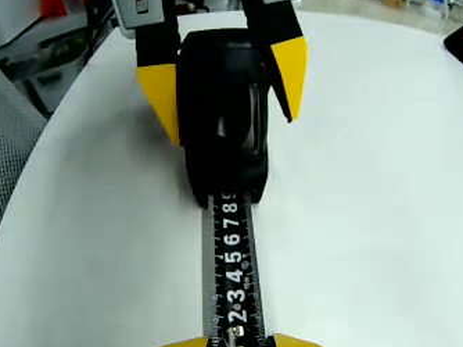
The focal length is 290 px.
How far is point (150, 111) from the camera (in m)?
0.234
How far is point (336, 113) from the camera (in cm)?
22.1
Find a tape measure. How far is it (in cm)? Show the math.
Pixel: (234, 297)
Endpoints: (214, 282), (257, 278)
Size in the image = sqrt((257 - 214)**2 + (282 - 278)**2) = 43 px
True size ~ 2.0 cm
Depth = focal length * true size / size in the image = 290 * 2.0 / 43 = 13.5 cm
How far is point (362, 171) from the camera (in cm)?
18.3
